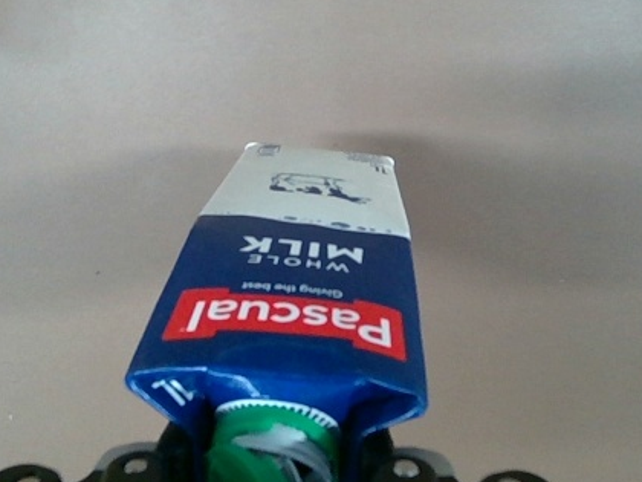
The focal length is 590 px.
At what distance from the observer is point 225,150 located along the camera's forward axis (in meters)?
0.428

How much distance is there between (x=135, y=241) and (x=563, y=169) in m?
0.321

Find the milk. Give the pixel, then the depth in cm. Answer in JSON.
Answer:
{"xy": [301, 303], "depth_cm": 15.1}

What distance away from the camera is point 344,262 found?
0.571 ft

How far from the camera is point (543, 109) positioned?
16.25 inches

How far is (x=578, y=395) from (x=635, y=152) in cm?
19.6

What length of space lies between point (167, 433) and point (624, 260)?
406 millimetres

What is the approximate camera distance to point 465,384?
47.7cm

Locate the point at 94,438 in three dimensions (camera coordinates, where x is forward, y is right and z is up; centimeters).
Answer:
(50.1, -19.0, -16.5)

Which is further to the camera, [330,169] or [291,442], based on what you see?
[330,169]

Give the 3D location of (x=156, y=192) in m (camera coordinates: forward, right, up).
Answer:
(0.438, -0.122, 0.037)

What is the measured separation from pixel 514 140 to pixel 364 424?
0.333 m

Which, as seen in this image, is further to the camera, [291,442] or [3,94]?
[3,94]

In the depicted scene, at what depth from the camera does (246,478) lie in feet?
0.411

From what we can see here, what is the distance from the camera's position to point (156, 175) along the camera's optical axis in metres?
0.435

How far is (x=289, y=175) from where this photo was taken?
0.792 feet

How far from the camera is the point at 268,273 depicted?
164 mm
